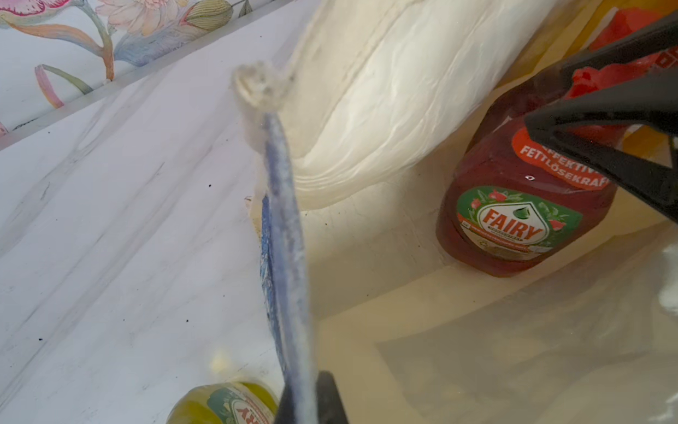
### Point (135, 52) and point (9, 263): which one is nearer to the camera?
point (9, 263)

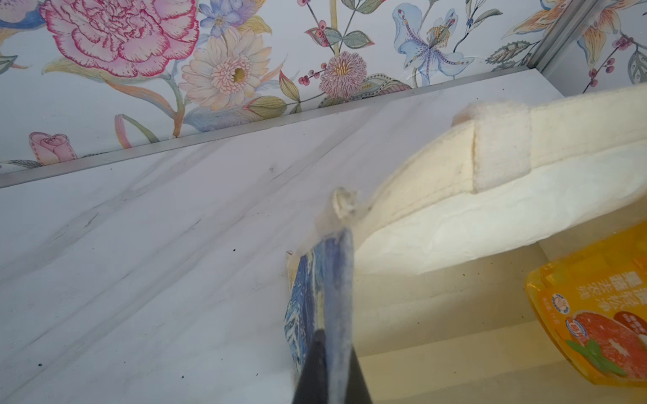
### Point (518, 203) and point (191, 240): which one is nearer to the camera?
point (518, 203)

